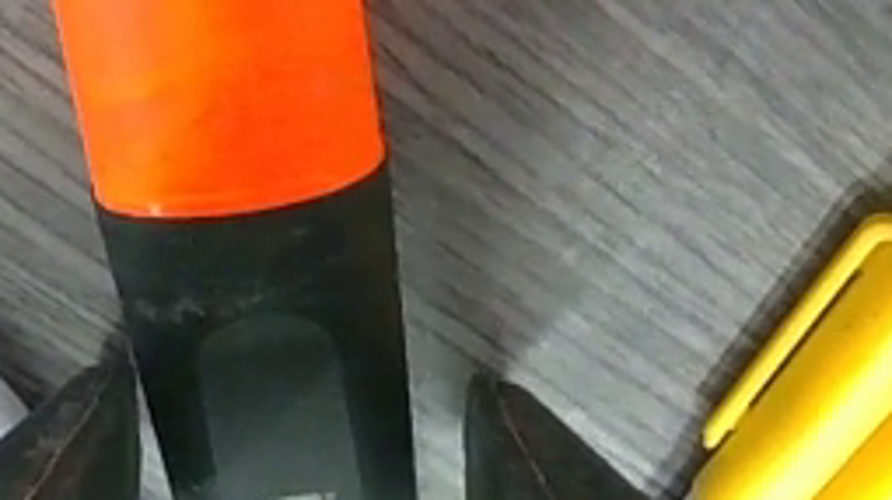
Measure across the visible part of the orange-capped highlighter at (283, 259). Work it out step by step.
Physical size ≈ 2.6 cm
Opposite edges: (117, 282), (394, 245)
Apparent size = √((394 - 117)² + (282 - 245)²) = 279 px
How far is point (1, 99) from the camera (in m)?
0.132
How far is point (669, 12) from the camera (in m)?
0.131
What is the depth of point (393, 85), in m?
0.133
